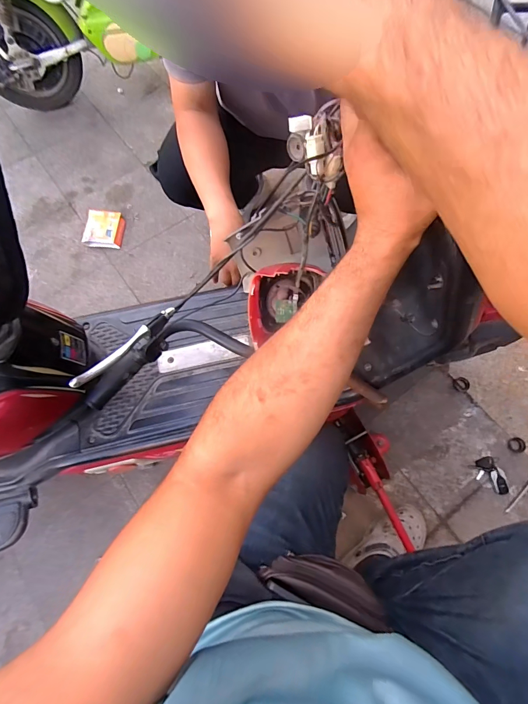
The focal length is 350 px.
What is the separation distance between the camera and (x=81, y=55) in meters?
1.283

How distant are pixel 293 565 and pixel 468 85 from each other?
0.549 metres

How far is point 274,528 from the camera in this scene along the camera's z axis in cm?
59.8

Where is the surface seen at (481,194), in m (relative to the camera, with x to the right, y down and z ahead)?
(0.103, -0.075, 0.166)

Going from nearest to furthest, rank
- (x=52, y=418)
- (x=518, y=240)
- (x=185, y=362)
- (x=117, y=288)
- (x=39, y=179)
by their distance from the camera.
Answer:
1. (x=518, y=240)
2. (x=52, y=418)
3. (x=185, y=362)
4. (x=117, y=288)
5. (x=39, y=179)

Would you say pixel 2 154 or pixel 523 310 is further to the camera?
pixel 2 154

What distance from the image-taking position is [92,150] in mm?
1308

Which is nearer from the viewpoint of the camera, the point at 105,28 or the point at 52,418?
the point at 52,418

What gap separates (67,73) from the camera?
131.0 centimetres

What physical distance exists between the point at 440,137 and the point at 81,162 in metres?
1.482

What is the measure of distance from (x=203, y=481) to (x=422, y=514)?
822 millimetres

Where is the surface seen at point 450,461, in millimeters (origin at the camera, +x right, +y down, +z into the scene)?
(507, 297, 953)

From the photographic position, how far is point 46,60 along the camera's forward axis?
1236 mm

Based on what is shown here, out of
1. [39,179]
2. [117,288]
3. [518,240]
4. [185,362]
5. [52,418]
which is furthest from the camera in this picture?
[39,179]

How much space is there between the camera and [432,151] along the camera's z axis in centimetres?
17.3

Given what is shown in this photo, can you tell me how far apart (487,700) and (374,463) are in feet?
1.466

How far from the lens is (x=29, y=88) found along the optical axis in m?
1.278

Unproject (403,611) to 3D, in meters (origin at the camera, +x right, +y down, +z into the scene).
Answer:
(0.201, 0.373, 0.504)

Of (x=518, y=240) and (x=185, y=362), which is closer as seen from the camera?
(x=518, y=240)

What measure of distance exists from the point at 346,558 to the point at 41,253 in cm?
127.9

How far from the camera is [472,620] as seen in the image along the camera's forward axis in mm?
458

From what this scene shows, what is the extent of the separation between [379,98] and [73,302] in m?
1.109

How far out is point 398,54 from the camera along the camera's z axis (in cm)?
16.2
